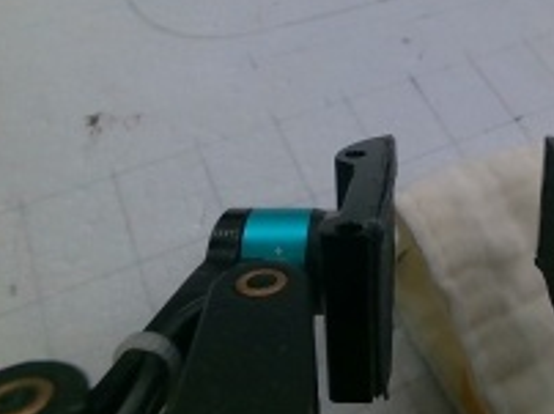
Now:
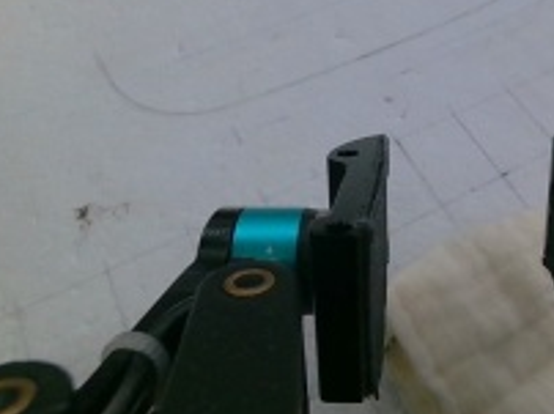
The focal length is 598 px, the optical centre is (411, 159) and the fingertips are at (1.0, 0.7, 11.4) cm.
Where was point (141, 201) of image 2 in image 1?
[152, 114]
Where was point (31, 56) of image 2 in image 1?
out of view
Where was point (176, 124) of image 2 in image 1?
[193, 46]
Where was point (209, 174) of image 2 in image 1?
[222, 94]
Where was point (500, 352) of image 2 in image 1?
[507, 269]
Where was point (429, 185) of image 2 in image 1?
[443, 123]
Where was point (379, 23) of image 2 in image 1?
out of view
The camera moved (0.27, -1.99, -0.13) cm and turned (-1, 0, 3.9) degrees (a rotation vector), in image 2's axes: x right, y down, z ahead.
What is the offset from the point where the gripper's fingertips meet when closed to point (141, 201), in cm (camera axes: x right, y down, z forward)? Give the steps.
In image 1: (152, 114)
Lens distortion: small
Corrected for the turn = (152, 114) rotated by (1, 0, -3.9) degrees = (149, 121)
Disparity in y = 121 - 201 = -80 px
Pixels from centre = 121 - 159 = -38 px
Depth = (focal length * move down - pixels from centre * move ahead) / disparity = (598 * (-1.99) - (-38) * (-0.13)) / (-80) = (-1190.02 - 4.94) / (-80) = -1194.96 / (-80) = 14.9 cm
Right of the camera = (x - centre x) * depth / focal length = (141 - 411) * 14.9 / 598 = -6.7 cm
Down from the camera = (y - centre y) * depth / focal length = (201 - 159) * 14.9 / 598 = 1.0 cm
From the fingertips = (right, down, depth) - fingertips = (-6.7, 1.0, 14.9) - (1.0, 0.7, 11.4) = (-7.7, 0.3, 3.5) cm
Would closing now pinch that exact spot? no
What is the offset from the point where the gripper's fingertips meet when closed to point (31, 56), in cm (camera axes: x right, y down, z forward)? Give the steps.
In image 1: out of view, so can't triangulate
Depth: about 17.2 cm
Right of the camera: about -11.1 cm
Down from the camera: about -3.0 cm
From the fingertips = (right, down, depth) - fingertips = (-11.1, -3.0, 17.2) - (1.0, 0.7, 11.4) = (-12.1, -3.7, 5.8) cm
Would closing now pinch that exact spot? no
